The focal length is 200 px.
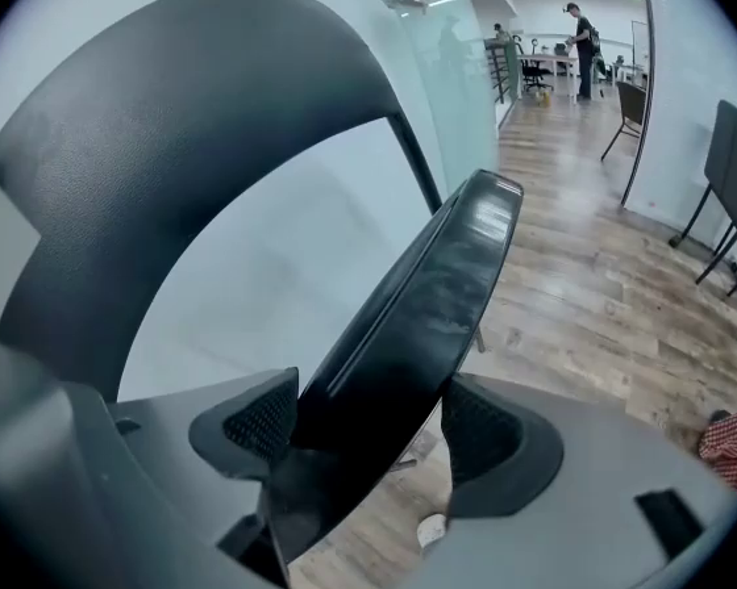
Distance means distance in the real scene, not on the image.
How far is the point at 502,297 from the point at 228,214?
3.182ft

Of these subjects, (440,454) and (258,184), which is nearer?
(258,184)

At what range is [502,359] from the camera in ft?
2.171

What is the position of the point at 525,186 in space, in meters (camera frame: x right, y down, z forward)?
(1.055, -0.705, 1.003)

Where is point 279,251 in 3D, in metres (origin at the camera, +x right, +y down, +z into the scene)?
(-0.186, -0.088, 0.387)

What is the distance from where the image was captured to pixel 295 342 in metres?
0.503

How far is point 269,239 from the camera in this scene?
1.183 feet

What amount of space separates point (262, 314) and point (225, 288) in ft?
0.337

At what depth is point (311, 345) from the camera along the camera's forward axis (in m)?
0.552

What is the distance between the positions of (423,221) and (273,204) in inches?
23.56

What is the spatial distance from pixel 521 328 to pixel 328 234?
794 millimetres

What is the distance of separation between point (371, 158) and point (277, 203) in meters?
0.288

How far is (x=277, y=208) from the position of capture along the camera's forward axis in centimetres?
34.6

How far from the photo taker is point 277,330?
0.449 m

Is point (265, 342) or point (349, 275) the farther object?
point (349, 275)

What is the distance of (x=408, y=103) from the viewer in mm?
456

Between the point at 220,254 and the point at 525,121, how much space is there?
121.41 inches

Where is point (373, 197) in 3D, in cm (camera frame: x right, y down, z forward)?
(1.3, -27.2, 51.9)

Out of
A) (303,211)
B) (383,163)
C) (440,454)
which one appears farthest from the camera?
(440,454)

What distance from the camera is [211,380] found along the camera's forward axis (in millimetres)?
357

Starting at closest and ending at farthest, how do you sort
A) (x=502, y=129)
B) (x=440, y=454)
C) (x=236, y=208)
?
(x=236, y=208) < (x=440, y=454) < (x=502, y=129)

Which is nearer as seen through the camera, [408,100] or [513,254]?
[408,100]

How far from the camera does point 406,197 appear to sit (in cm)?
62.4
